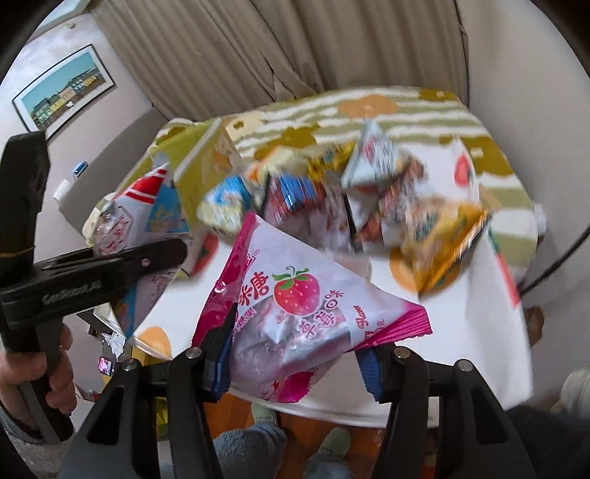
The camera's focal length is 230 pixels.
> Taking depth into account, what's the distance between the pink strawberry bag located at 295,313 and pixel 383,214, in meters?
0.150
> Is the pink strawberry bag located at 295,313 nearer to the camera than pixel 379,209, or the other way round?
pink strawberry bag located at 295,313
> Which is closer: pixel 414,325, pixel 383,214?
pixel 414,325
